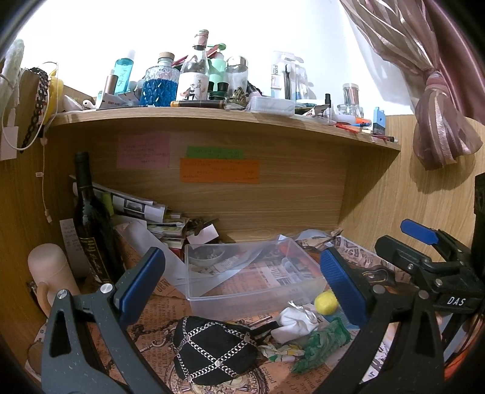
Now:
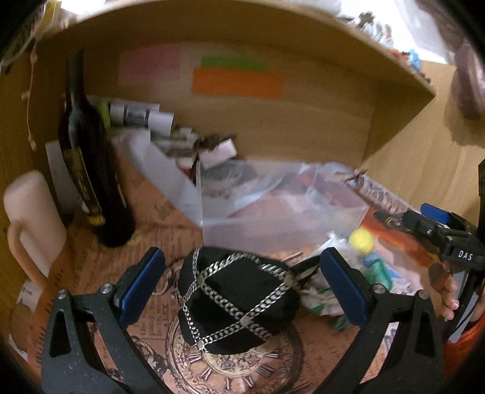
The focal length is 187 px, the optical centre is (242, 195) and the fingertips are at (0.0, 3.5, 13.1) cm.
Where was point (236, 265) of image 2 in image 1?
[210, 329]
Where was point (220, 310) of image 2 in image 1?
[201, 356]
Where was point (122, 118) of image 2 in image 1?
[122, 207]
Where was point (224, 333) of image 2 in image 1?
[204, 371]
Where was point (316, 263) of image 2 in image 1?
[272, 327]
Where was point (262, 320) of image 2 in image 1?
[228, 364]
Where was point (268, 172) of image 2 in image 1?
[247, 248]
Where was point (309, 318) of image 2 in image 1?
[272, 364]
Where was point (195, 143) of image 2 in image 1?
[183, 228]
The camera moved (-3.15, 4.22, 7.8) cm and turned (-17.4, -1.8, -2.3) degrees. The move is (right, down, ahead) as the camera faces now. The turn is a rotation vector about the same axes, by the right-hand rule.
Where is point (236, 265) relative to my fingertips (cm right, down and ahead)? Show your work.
In image 1: (210, 329)
Lens distortion: too large to triangulate
Estimated depth ≈ 13.3 cm
Right of the camera ≈ -0.4 cm
Down from the camera ≈ 5.2 cm
From the fingertips = (right, down, depth) - fingertips = (-0.4, 5.2, 13.3) - (0.0, 3.5, 13.1) = (-0.4, 1.7, 0.2) cm
If I closed now, would that point be between the fingertips? maybe
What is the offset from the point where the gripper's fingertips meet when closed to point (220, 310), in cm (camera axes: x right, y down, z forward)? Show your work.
In image 1: (201, 356)
Lens distortion: too large to triangulate
Estimated depth ≈ 12.2 cm
Right of the camera ≈ -1.6 cm
Down from the camera ≈ 8.7 cm
From the fingertips = (right, down, depth) - fingertips = (-1.6, 8.7, 12.2) - (0.0, 3.5, 13.1) = (-1.6, 5.2, -0.9) cm
If I closed now, would that point be between the fingertips? no
